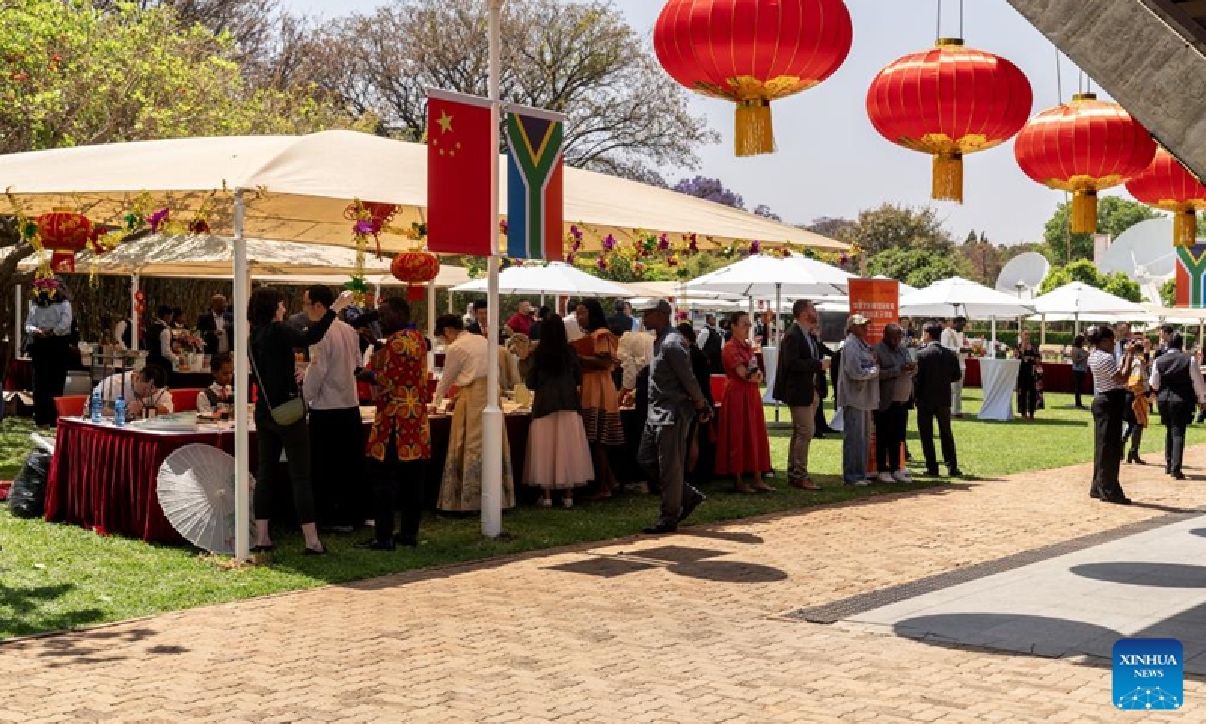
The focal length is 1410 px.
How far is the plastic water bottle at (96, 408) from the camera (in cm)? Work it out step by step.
Opposite edges: (97, 389), (93, 422)
True size ≈ 26.2 cm
Apparent size = √((97 − 93)² + (422 − 389)²) = 33 px
Distance from the camera = focal length × true size ÷ apparent size = 1410 × 26.2 ÷ 33 = 1119.5 cm
